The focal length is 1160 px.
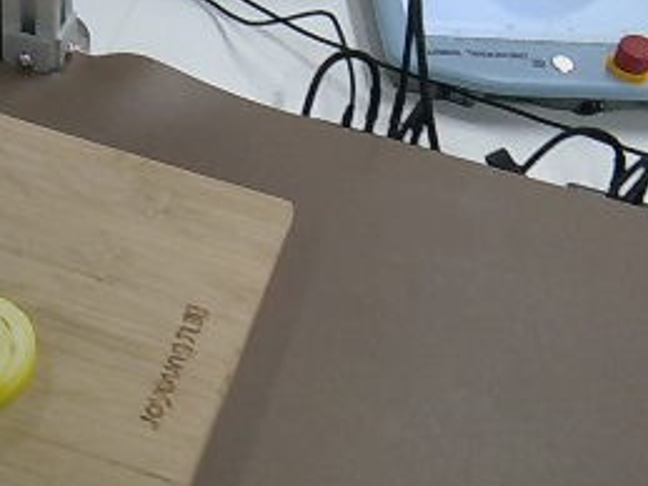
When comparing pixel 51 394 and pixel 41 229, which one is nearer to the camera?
pixel 51 394

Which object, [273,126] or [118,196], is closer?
[118,196]

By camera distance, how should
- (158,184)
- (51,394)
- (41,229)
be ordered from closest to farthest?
1. (51,394)
2. (41,229)
3. (158,184)

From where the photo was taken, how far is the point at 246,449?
484 millimetres

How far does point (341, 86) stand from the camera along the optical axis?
0.83m

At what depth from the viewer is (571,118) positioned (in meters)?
0.84

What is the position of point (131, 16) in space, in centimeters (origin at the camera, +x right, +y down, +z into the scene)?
(-14.0, -16.4, 84.4)

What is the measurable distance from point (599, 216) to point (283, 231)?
0.18 metres

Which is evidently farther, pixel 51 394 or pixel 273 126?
pixel 273 126

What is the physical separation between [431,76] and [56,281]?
0.38 metres

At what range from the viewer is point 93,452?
1.480 feet

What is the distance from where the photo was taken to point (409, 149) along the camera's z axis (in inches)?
25.06

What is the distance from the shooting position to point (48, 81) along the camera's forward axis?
61.4cm

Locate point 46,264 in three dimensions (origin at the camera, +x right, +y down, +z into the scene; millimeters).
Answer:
(-125, 9, 513)

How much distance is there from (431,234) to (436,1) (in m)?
0.33

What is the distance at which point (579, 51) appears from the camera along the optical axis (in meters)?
0.86

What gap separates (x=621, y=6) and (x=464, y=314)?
0.44 metres

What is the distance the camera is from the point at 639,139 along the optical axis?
843 mm

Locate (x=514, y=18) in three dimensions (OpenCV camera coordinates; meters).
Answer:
(0.137, -0.162, 0.876)

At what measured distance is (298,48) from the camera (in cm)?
84.8

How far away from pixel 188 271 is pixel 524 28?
43.4cm

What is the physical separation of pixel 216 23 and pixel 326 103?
0.373 feet

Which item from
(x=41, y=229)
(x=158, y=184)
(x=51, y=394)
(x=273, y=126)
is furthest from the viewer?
(x=273, y=126)
